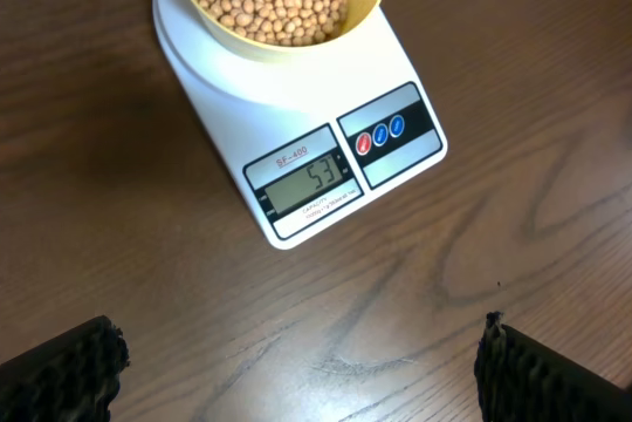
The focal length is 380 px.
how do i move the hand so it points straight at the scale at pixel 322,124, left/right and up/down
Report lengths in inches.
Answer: right 0.5 / up 0.5
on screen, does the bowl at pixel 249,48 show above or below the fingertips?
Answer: above
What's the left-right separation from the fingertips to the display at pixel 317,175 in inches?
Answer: right 0.4
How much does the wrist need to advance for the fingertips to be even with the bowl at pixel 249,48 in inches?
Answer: 5.7
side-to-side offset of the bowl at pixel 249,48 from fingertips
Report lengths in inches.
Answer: left 1.1
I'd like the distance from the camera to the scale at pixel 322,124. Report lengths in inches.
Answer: 10.0
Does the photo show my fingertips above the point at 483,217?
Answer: no
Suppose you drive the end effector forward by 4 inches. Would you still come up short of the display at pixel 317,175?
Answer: yes
